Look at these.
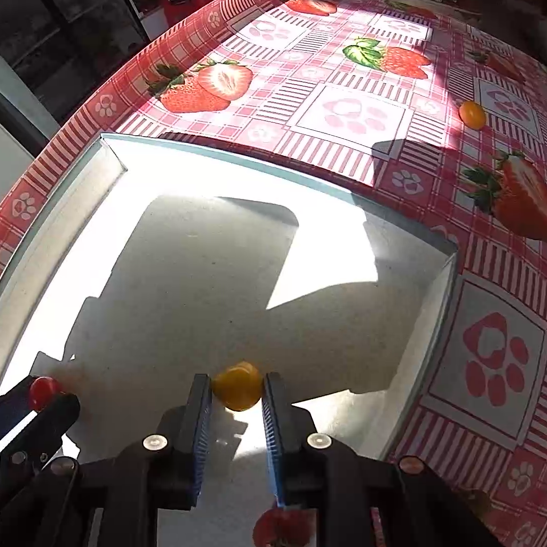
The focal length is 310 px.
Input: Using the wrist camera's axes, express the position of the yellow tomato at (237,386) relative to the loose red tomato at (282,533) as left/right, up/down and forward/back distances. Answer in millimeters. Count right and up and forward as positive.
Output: (-17, 53, 26)
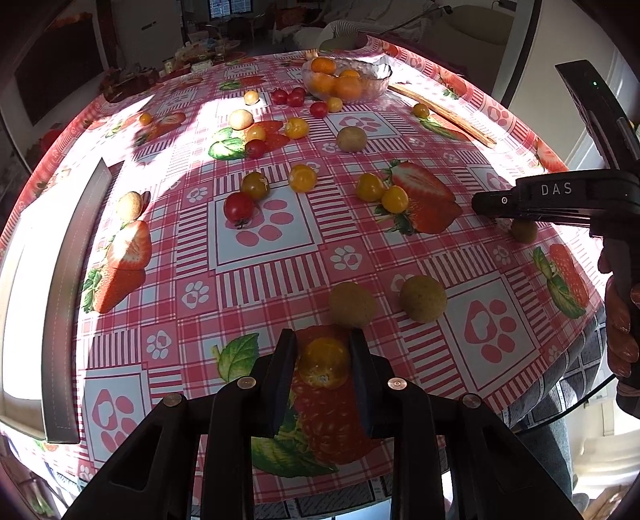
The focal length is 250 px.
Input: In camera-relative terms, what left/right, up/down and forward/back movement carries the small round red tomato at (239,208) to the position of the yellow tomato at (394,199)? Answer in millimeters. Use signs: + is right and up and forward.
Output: (105, 9, 11)
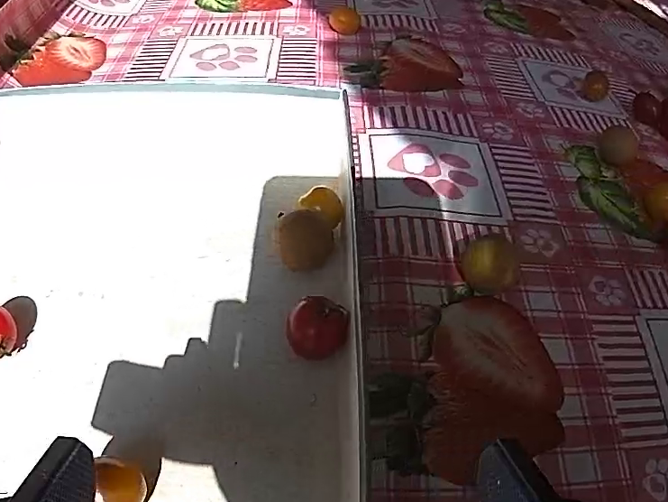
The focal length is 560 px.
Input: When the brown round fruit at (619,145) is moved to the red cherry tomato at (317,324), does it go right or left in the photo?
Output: left
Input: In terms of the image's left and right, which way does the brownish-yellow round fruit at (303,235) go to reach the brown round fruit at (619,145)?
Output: right
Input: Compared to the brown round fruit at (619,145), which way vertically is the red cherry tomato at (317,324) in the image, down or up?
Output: down
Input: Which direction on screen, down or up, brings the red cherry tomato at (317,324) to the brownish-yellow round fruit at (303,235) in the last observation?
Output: up
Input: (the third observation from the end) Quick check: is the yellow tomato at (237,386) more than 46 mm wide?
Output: No
